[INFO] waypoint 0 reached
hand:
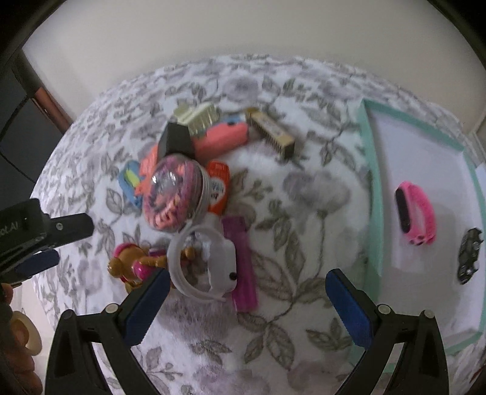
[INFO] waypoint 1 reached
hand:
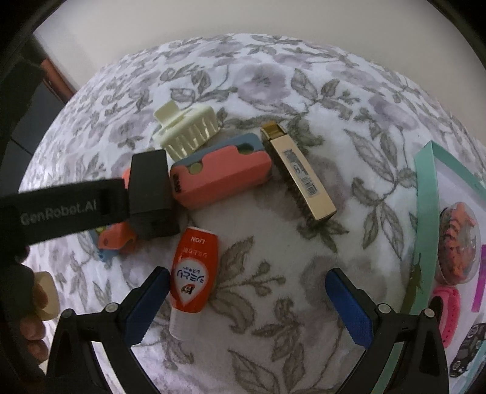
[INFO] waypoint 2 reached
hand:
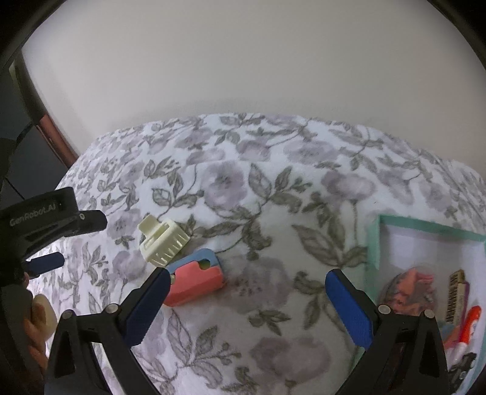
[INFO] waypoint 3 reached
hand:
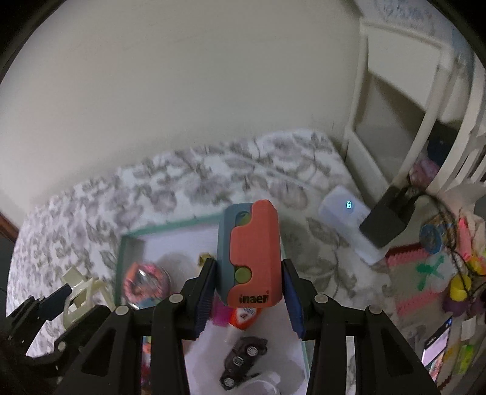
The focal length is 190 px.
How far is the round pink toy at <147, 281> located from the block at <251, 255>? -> 16.8 cm.
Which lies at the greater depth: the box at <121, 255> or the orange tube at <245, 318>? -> The box.
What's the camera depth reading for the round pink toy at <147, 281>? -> 20.2 cm.
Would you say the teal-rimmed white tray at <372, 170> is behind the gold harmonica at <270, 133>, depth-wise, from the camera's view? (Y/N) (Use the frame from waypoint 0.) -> N.
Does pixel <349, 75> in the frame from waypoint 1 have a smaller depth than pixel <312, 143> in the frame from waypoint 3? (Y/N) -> Y.
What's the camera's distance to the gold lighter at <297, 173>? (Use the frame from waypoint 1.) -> 11.1 cm.
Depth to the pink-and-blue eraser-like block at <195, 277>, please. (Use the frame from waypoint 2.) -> 15.5 cm.
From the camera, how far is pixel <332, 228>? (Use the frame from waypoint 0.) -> 15.1 cm.
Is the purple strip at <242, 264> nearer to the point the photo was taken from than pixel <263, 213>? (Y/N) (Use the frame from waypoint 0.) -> Y.
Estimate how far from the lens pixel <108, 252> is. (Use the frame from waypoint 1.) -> 11.6 cm.
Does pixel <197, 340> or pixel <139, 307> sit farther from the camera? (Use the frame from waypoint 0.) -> Pixel <197, 340>.
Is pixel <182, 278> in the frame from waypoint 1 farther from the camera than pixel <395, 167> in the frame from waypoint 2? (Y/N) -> N.
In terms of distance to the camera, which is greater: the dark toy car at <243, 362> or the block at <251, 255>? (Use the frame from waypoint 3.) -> The dark toy car.
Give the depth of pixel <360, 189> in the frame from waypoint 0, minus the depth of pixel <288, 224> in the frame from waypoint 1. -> 3.9 cm.
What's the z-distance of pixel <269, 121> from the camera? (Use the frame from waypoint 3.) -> 35.7 cm.
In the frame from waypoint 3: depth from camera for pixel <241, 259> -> 11.0 cm.
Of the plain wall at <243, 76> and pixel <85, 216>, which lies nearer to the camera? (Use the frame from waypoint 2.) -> Pixel <85, 216>.
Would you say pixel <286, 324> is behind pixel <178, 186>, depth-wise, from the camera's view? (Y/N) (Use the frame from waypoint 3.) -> N.
